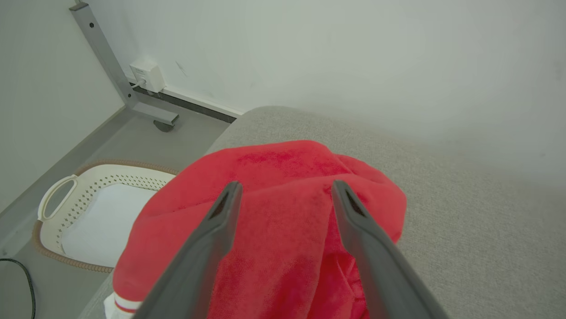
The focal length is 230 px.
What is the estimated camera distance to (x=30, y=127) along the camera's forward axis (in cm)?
52.1

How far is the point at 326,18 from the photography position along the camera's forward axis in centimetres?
45.4

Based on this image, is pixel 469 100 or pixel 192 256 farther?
pixel 469 100

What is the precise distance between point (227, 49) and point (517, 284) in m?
0.68

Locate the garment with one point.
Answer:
(282,232)

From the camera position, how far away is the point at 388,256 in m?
0.07

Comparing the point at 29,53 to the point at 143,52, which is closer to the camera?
the point at 29,53

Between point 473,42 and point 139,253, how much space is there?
562mm

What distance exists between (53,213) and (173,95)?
1.617 ft

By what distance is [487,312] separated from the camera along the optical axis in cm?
19.3

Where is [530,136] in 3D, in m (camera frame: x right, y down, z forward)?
(0.530, -0.049, 0.470)

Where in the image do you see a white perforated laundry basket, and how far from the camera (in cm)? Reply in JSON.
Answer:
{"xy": [72, 214], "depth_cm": 52.0}

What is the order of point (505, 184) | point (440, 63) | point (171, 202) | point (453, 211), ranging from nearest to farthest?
point (171, 202)
point (453, 211)
point (505, 184)
point (440, 63)

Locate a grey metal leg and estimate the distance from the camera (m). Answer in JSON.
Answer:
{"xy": [108, 63], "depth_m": 0.635}

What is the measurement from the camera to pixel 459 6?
36.1 centimetres

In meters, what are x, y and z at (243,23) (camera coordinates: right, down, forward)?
(-0.093, -0.321, 0.526)

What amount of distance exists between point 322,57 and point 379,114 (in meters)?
0.20

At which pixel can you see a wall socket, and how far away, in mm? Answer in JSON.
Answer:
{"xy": [147, 77], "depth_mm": 748}

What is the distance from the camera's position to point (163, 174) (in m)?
0.51

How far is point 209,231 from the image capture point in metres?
0.08

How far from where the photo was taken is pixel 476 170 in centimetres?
30.6

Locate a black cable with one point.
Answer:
(30, 283)
